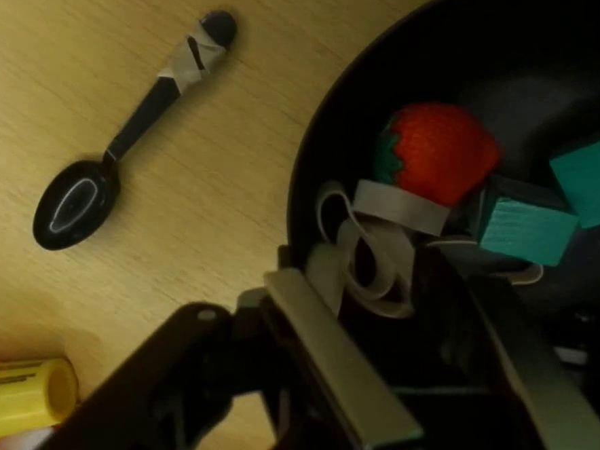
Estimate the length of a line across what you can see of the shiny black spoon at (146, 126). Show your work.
Real size: about 15.3 cm
Opposite edges: (39, 243), (236, 29)
Size in the image = sqrt((236 - 39)^2 + (243 - 29)^2) = 291 px
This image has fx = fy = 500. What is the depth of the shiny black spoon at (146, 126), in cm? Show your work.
Distance from the camera = focal length * real size / size in the image = 500 * 15.3 / 291 = 26.3 cm
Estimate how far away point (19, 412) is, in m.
0.288
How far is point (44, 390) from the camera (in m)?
0.287
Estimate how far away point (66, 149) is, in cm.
26.9
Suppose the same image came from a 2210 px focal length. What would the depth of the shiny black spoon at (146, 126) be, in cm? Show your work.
Distance from the camera = focal length * real size / size in the image = 2210 * 15.3 / 291 = 116.2 cm
